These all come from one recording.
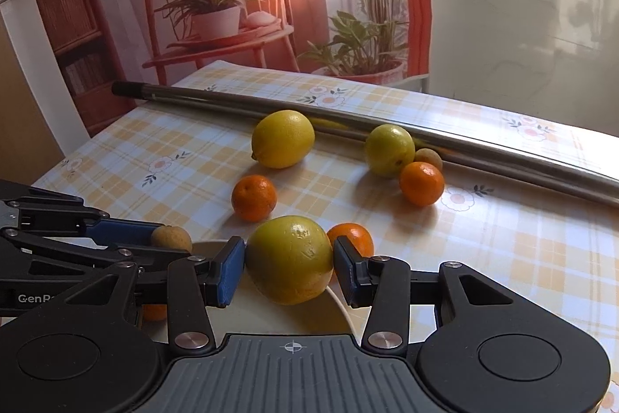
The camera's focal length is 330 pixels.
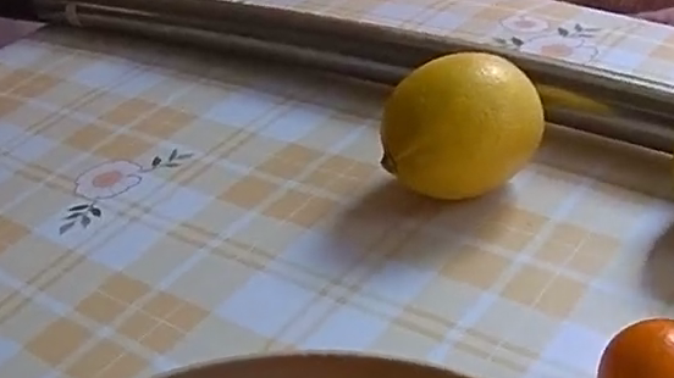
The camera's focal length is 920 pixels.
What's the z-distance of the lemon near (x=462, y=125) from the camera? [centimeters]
32.1
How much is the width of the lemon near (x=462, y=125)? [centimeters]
6.2
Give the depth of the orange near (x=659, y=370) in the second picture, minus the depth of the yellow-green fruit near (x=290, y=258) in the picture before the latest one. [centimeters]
10.5
